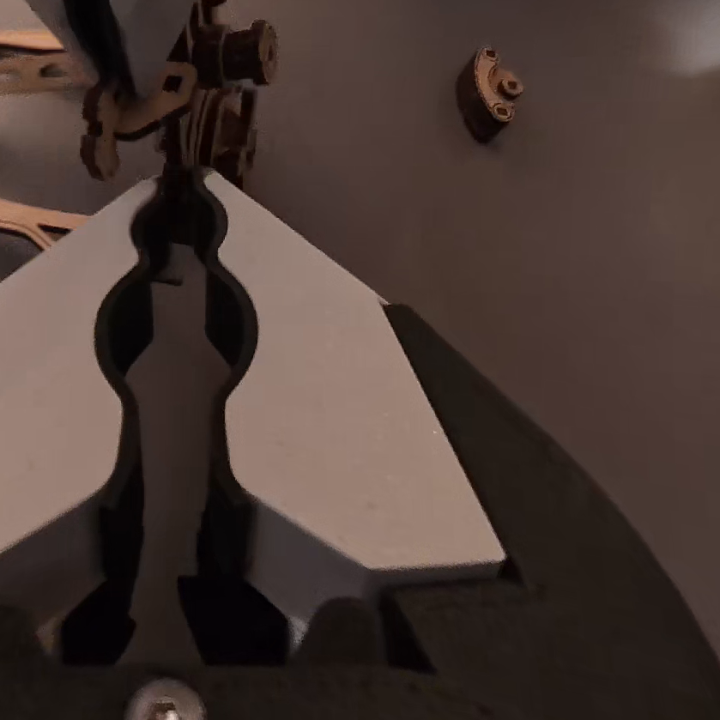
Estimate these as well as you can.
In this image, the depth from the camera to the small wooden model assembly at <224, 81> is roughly 13.3 cm.
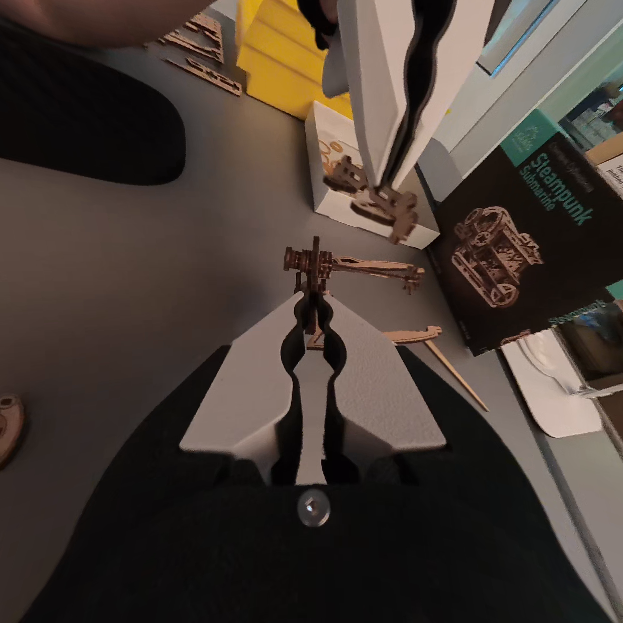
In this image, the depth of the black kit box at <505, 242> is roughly 28.8 cm.
